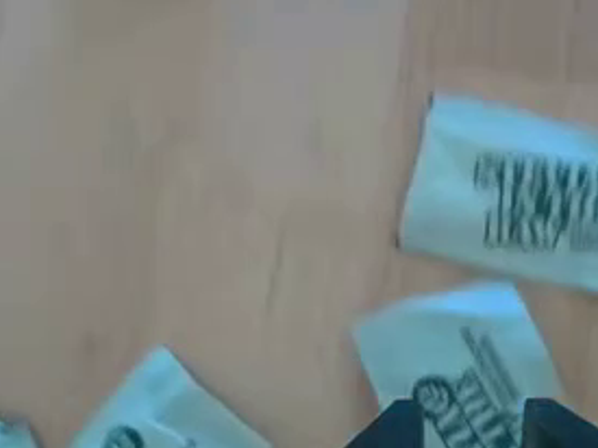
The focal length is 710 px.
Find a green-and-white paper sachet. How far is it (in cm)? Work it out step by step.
Location: (549, 201)
Edge pixels: (543, 279), (578, 127)
Apparent size = √((578 − 543)² + (279 − 127)²) = 156 px
Actual size ≈ 3.4 cm
Depth = focal length × actual size / apparent size = 710 × 3.4 / 156 = 15.5 cm
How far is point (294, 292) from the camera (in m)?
0.149
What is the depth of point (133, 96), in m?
0.158
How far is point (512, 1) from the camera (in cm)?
15.5
